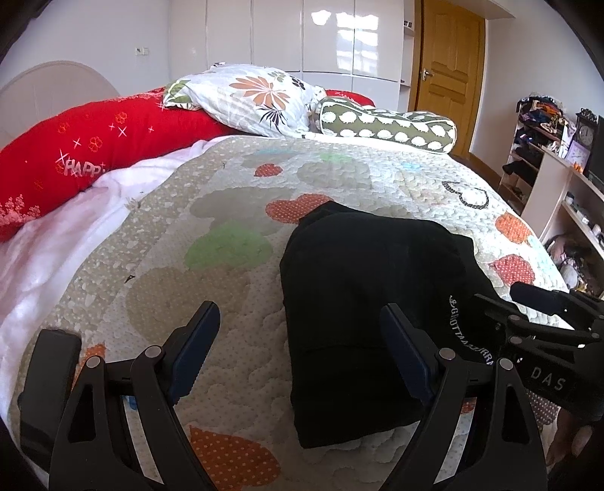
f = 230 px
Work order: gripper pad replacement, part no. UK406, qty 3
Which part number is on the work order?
UK406
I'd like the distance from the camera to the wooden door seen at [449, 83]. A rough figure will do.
roughly 1747 mm
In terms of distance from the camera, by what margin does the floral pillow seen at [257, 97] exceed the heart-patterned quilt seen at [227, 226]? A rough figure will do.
roughly 238 mm
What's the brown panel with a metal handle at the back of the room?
It's a wooden door.
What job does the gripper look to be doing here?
It seems to be handling or folding a black garment laid out on a bed.
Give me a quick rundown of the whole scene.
It's a bedroom seen from behind black grippers, with a folded black cloth item lying on a patterned quilt. Pillows and a red bedcover with white designs sit toward the far side of the bed. Behind are glossy white cabinets, a wooden door and cluttered shelves on the right.
